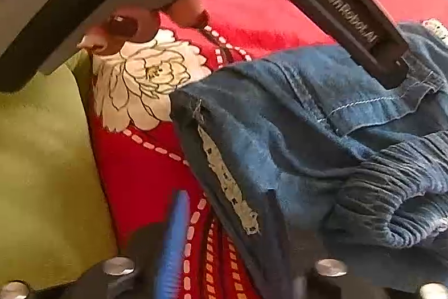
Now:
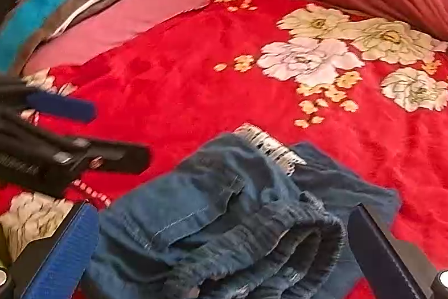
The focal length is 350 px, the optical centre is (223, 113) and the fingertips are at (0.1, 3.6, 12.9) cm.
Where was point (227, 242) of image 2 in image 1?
[436, 148]
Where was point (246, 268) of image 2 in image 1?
out of view
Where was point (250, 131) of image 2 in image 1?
[439, 29]
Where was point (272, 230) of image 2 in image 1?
out of view
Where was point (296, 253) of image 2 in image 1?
out of view
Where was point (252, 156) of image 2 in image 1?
out of view
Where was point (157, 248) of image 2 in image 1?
[335, 130]
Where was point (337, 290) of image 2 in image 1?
out of view
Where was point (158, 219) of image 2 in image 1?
[339, 92]
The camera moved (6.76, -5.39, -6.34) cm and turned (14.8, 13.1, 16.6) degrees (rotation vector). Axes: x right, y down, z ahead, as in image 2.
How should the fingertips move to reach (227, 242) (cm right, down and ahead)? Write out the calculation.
In image 1: (436, 148)
Lens distortion: too large to triangulate
Depth: about 21.5 cm
Right of the camera: about 0.3 cm
Down from the camera: about 8.3 cm
Offset = (right, down, depth) - fingertips = (0.3, 8.3, 21.5) - (0.1, 3.6, 12.9) = (0.2, 4.7, 8.6) cm
Between the fingers? no
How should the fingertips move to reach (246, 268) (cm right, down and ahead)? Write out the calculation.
In image 1: out of view, so can't triangulate
Depth: about 20.4 cm
Right of the camera: about 1.4 cm
Down from the camera: about 9.7 cm
Offset = (right, down, depth) - fingertips = (1.4, 9.7, 20.4) - (0.1, 3.6, 12.9) = (1.3, 6.1, 7.5) cm
Between the fingers? no
